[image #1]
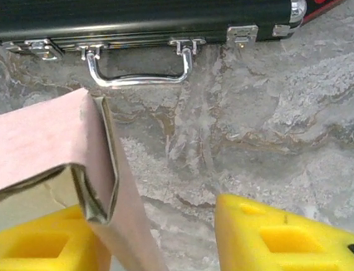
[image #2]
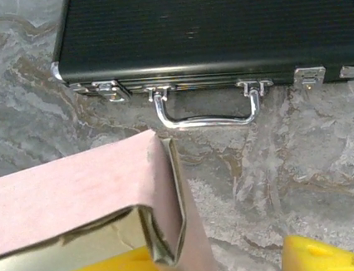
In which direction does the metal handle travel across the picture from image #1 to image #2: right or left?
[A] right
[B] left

A

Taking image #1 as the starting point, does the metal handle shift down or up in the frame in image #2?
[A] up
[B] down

B

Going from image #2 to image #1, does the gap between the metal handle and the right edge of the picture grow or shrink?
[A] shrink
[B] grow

B

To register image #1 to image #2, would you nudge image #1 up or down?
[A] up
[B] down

B

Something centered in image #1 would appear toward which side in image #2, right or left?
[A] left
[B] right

B

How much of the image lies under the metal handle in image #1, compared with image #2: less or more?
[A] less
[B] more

B

